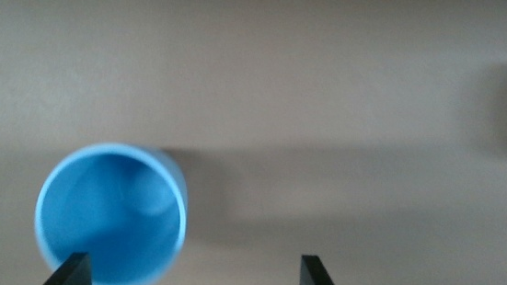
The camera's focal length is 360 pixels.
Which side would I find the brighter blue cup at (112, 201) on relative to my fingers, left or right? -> left
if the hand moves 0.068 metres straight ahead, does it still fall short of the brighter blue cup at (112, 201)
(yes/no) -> Yes
